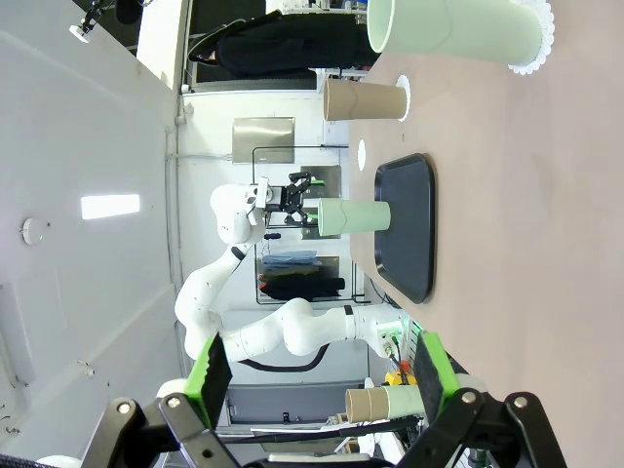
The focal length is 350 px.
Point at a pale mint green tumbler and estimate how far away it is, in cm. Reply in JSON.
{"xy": [341, 216], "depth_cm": 76.3}
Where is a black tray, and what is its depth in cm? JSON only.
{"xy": [404, 180], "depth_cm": 67.2}
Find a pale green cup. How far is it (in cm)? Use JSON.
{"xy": [482, 29], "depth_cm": 24.3}
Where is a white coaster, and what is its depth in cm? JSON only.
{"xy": [549, 19], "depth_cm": 22.9}
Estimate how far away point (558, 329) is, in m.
0.27
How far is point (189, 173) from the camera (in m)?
4.28
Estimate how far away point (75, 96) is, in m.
1.87
